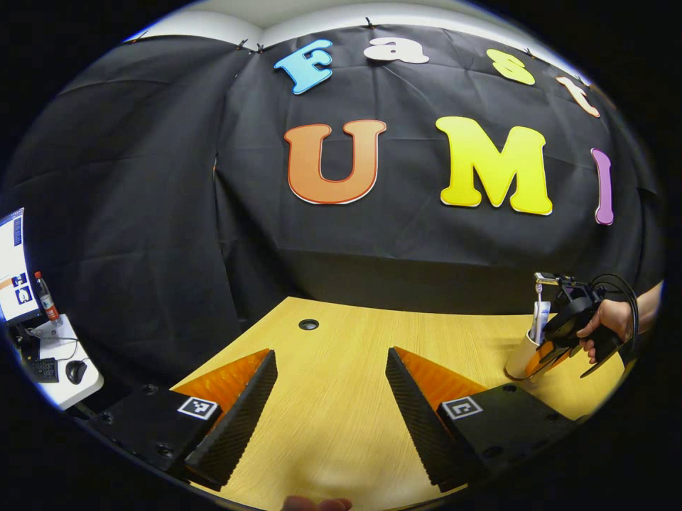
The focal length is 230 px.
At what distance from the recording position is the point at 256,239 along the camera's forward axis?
2.275 ft

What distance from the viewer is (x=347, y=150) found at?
0.588 m

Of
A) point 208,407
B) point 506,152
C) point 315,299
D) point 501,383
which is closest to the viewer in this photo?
point 208,407

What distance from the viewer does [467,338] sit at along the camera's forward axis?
1.583 ft

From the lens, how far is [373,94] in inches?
21.06

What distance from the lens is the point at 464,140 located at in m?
0.479

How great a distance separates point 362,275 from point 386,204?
238 mm

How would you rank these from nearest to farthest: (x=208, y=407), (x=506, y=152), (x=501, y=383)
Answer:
(x=208, y=407), (x=501, y=383), (x=506, y=152)

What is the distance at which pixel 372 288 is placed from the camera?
65.0 cm

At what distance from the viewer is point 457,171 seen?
515 mm

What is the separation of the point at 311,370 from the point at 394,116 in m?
0.771

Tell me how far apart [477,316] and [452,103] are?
0.742 meters

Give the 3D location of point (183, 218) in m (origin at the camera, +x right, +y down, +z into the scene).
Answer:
(-0.506, -0.136, 0.590)

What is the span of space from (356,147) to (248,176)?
360 mm

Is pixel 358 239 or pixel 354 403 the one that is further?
pixel 358 239

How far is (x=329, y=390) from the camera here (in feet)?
1.081

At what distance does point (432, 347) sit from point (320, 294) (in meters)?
0.385

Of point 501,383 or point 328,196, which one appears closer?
point 501,383

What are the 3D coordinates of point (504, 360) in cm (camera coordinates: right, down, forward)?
(37.6, 27.1, 35.8)

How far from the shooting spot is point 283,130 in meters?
0.628

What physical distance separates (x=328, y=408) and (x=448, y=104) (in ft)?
2.872

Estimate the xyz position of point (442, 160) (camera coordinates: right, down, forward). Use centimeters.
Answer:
(27.7, -29.5, 52.3)
